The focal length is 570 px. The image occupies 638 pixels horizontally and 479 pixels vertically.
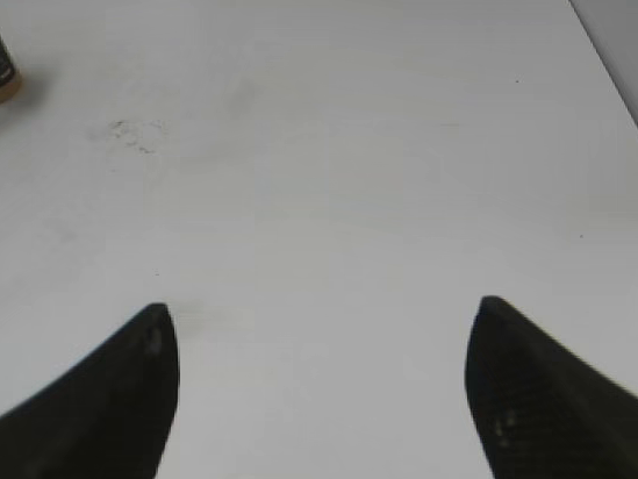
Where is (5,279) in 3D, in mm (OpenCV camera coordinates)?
(-208, 26, 386)

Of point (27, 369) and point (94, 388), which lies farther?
point (27, 369)

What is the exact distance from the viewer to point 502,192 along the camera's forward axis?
1.405 feet

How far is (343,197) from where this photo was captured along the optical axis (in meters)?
0.427

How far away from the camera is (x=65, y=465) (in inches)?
2.71

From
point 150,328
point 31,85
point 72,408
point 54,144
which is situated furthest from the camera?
point 31,85

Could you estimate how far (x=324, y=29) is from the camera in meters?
0.555

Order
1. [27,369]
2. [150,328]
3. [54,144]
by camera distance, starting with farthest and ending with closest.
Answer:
[54,144]
[27,369]
[150,328]

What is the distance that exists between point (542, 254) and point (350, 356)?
0.155m

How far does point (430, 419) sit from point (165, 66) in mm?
382

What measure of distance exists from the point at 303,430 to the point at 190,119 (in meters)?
0.278

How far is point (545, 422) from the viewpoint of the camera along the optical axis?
0.293 feet

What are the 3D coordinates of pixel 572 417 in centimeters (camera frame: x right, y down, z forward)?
(3.6, 2.5, 8.1)

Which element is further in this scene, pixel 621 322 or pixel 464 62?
pixel 464 62

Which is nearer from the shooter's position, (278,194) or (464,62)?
(278,194)

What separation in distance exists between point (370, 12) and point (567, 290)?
34.4 centimetres

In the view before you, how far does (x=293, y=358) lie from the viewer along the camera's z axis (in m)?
0.351

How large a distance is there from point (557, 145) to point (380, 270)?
0.629 ft

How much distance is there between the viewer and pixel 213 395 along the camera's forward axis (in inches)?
13.28

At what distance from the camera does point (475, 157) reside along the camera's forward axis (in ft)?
1.476

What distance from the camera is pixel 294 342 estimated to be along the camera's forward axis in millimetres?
357

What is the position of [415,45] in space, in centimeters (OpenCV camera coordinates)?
(9.2, -18.4, 53.7)

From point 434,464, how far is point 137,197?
10.84 inches
